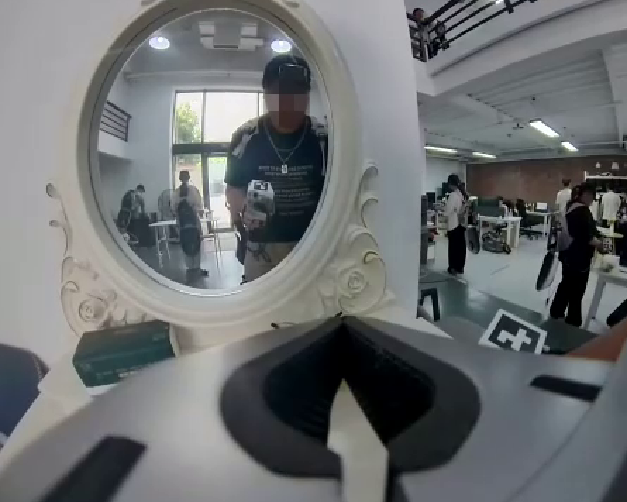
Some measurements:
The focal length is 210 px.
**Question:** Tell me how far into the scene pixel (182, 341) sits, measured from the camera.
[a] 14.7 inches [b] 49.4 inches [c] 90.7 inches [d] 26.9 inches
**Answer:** [a] 14.7 inches

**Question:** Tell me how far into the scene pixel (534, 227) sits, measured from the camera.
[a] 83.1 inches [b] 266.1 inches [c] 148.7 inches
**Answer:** [c] 148.7 inches

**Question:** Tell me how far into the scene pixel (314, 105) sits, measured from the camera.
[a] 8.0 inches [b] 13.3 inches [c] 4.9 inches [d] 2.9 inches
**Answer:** [b] 13.3 inches

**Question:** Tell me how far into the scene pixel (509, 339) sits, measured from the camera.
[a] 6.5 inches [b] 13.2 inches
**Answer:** [a] 6.5 inches

